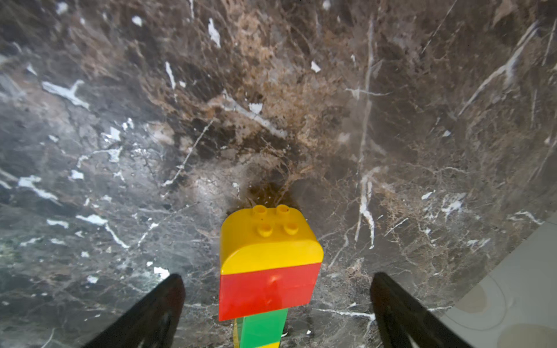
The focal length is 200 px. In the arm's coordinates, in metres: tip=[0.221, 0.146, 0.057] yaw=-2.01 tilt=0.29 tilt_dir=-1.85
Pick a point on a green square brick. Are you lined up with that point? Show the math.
Green square brick: pixel (260, 328)
Where the gripper would land: (271, 260)
Error right in the picture ≈ -0.007 m
Error up in the picture ≈ -0.064 m
Picture right, in the arm's axes = (cos(yaw), sin(yaw)) = (cos(-2.01), sin(-2.01)) = (-0.425, -0.905)
Picture up, in the arm's axes = (-sin(yaw), cos(yaw)) = (0.905, -0.425)
Move = error right * picture right + error up * picture up = -0.007 * (-0.425, -0.905) + (-0.064) * (0.905, -0.425) = (-0.055, 0.034) m
Goal = tip + move = (0.221, 0.146) + (-0.055, 0.034) = (0.166, 0.180) m
Length of the move = sqrt((-0.055)^2 + 0.034^2) = 0.065 m
Lined up (within 0.02 m)? 0.065 >= 0.02, so no
